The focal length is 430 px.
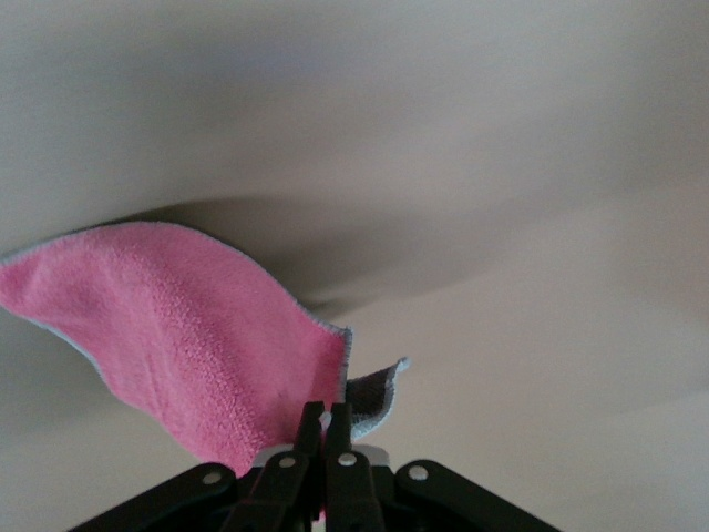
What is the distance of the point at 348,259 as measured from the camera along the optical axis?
250 millimetres

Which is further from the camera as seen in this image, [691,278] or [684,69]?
[691,278]

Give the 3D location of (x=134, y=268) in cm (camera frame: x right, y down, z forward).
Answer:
(-10.2, 0.0, 19.5)

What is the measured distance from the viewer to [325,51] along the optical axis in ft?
0.620

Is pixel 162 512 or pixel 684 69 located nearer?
pixel 162 512

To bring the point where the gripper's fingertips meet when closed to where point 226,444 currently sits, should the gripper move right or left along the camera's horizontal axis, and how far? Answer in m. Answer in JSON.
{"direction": "left", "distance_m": 0.039}

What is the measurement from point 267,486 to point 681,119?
0.267 meters

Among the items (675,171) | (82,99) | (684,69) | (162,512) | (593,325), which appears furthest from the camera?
(593,325)

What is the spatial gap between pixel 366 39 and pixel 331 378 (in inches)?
5.96

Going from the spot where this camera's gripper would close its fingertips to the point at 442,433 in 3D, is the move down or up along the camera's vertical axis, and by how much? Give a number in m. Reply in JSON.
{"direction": "down", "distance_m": 0.078}

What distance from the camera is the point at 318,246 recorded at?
24.3 cm

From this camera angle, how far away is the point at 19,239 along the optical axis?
218 millimetres

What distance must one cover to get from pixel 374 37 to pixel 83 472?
36.3 cm

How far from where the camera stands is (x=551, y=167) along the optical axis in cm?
23.4

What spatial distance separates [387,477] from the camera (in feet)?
0.381

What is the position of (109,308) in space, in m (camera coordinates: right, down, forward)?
(-0.122, 0.020, 0.209)

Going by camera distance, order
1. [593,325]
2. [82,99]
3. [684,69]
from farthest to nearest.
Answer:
[593,325] → [684,69] → [82,99]

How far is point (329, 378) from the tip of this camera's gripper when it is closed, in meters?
0.031

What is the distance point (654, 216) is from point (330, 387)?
0.223m

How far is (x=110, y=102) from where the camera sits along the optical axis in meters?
0.189

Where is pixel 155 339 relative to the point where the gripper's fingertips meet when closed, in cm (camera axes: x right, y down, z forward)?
(-8.2, -2.7, 3.3)

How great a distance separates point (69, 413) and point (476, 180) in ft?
0.999

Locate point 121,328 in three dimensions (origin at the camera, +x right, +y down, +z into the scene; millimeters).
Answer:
(-118, 30, 214)

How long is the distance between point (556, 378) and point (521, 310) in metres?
0.085

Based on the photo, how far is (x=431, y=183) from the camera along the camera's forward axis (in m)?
0.230

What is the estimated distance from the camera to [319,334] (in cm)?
22.2

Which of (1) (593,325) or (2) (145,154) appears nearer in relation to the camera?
(2) (145,154)
